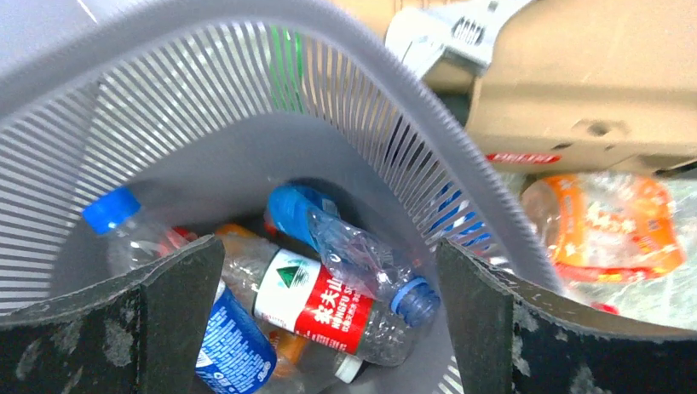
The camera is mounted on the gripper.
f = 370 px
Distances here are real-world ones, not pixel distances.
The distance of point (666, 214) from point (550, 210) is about 131 mm.
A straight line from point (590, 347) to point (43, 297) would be 270 mm long.
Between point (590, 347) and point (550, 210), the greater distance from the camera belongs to point (550, 210).
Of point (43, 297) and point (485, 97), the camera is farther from point (485, 97).
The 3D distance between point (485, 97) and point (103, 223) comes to 264 mm.
